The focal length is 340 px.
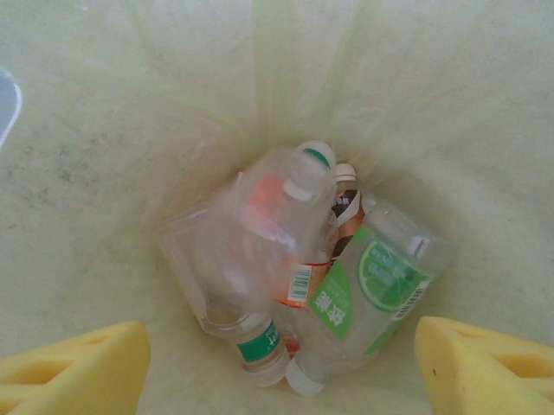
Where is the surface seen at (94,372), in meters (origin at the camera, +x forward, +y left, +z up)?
(0.069, 0.038, -0.034)

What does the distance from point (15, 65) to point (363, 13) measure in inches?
5.91

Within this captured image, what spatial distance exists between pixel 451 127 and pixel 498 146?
0.101ft

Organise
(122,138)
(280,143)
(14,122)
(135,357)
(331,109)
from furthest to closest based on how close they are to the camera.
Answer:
(280,143)
(331,109)
(122,138)
(14,122)
(135,357)

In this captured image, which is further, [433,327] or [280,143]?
[280,143]

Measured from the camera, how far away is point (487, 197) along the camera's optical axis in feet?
0.624

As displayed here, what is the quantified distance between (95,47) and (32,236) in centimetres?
9.0

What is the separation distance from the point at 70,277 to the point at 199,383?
0.393ft

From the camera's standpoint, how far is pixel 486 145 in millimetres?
176

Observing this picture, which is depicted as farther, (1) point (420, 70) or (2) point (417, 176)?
(2) point (417, 176)

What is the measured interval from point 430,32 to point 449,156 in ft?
0.261

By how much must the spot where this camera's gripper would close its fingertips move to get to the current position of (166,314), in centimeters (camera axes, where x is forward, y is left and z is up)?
(16.7, 8.7, -4.7)

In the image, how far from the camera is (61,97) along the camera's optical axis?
0.473 feet

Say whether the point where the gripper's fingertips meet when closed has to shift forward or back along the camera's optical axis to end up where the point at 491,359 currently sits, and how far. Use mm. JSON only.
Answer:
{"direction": "back", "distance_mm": 27}

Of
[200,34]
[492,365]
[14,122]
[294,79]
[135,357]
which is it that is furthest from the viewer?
[294,79]

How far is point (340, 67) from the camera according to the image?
0.674ft

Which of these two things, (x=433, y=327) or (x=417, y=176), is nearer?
(x=433, y=327)

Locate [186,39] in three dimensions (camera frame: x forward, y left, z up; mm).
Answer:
(167, 46, 84)

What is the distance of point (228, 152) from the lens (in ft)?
0.956

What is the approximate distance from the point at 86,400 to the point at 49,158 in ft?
0.432

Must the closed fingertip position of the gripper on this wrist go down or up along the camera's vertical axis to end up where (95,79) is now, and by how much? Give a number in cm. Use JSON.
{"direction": "up", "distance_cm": 9.3}

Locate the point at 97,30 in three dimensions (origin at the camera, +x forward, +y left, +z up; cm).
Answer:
(13.5, 7.3, 7.2)

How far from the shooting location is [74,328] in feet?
0.572

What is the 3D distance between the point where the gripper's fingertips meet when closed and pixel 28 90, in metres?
0.135

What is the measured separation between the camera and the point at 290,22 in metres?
0.177

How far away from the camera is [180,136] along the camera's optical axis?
23.0cm

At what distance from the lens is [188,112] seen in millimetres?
215
